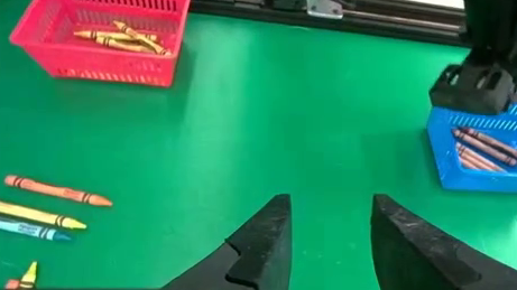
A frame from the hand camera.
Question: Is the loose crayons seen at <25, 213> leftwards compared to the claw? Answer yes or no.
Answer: Yes

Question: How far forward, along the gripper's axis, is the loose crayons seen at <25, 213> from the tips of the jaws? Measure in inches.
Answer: About 6.7 inches along the axis.

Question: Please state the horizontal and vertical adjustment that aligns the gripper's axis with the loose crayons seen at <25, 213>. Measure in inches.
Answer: Move the gripper 9.7 inches to the left and 3.9 inches down.

